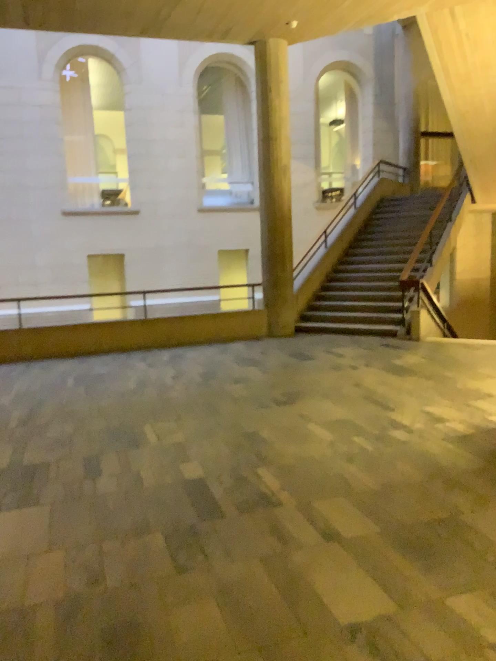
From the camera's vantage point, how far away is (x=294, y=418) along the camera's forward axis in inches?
193

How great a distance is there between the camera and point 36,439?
14.8 ft

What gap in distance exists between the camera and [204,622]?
2.29 m

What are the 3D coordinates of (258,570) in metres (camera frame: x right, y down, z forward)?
(0.05, 1.18, 2.62)

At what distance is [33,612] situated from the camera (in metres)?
2.38

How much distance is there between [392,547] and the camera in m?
2.78

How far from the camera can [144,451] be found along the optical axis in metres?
4.21

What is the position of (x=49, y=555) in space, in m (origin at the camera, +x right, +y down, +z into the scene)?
(-1.01, 1.19, 2.82)

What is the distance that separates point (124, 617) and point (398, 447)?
2476 millimetres

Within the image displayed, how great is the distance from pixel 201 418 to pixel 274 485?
4.95 feet

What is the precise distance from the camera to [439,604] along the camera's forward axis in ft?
7.68

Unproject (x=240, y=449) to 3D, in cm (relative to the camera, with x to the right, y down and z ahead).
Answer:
(-5, 96, 420)

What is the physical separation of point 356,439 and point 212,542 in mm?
1804

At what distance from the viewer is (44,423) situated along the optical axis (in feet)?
15.9

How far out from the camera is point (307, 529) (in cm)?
299

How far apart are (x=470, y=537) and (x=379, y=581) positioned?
0.64 meters
